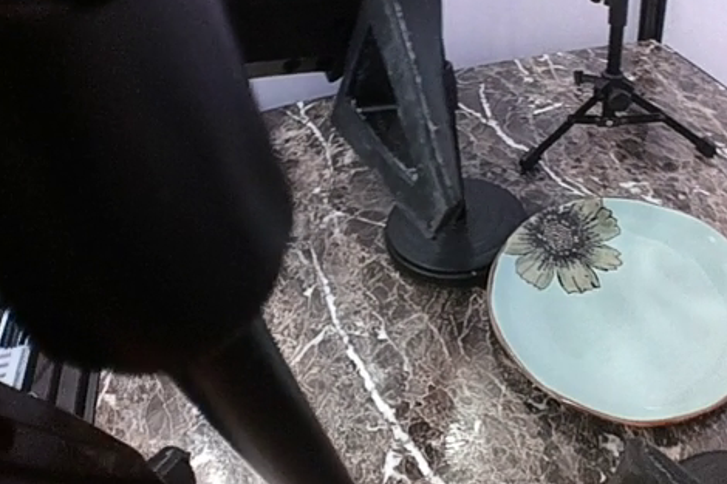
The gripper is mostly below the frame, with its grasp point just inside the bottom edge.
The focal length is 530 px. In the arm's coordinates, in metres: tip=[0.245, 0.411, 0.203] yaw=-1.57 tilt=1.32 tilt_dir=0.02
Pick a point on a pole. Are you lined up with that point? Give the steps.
Pole: at (266, 436)
Spot straight below the gripper: below the picture
Offset right in the picture ~ -0.015 m
Offset up in the picture ~ -0.010 m (as if seen from straight overhead; perspective puts the point's pixel above the landing spot)
Picture right, in the arm's axes = (cos(yaw), sin(yaw)) = (cos(-1.57), sin(-1.57)) = (0.001, -1.000)
Picture up, in the arm's axes = (-sin(yaw), cos(yaw)) = (1.000, 0.001)
Move = offset right * picture right + offset up * picture up = -0.015 * (0.001, -1.000) + (-0.010) * (1.000, 0.001) = (-0.010, 0.015) m
Goal = tip + move = (0.245, 0.411) + (-0.010, 0.015) = (0.235, 0.426) m
Distance to move = sqrt((-0.010)**2 + 0.015**2) = 0.018 m
Lined up (within 0.02 m)? 0.018 < 0.02, so yes
